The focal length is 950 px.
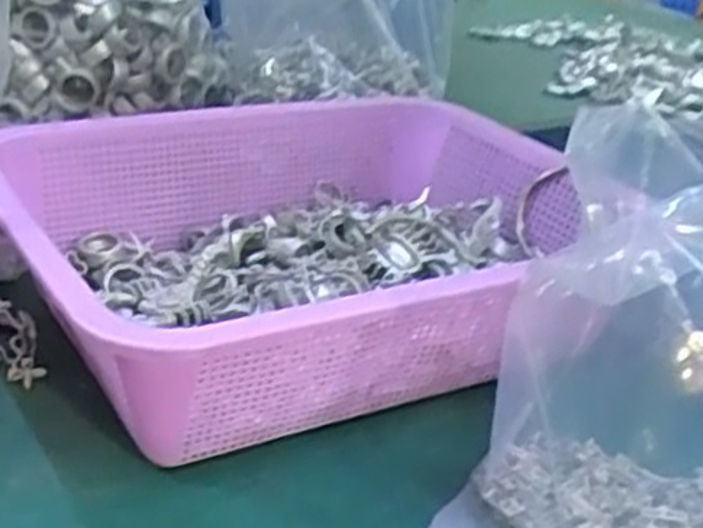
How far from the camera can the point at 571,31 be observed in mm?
1144

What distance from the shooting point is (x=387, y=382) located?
1.353 feet

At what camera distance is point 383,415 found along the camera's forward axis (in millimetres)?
431

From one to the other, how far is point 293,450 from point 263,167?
0.674ft

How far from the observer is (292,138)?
563mm

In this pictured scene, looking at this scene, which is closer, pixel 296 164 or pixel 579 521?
pixel 579 521

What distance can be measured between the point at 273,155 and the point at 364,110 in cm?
7.0

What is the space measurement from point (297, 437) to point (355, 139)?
0.23 metres

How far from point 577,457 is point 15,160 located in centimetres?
30.2

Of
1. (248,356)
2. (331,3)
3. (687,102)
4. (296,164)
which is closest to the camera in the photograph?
(248,356)

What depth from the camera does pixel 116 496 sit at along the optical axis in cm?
35.7

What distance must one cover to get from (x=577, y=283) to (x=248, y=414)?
143mm

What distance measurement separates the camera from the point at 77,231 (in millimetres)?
498

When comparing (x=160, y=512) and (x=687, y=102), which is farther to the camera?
(x=687, y=102)

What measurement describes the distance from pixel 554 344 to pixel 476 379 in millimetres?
59

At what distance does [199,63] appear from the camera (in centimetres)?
63.4

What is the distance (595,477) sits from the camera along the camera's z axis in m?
0.38

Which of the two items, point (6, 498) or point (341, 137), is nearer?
point (6, 498)

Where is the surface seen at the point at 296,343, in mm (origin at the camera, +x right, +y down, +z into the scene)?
(-20, 29, 348)

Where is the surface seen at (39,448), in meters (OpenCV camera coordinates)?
(-0.124, 0.074, 0.371)

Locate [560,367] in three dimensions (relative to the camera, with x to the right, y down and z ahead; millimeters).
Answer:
(86, 43, 401)

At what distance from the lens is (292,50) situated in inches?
25.61

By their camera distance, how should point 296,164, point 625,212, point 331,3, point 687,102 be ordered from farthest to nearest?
1. point 687,102
2. point 331,3
3. point 296,164
4. point 625,212
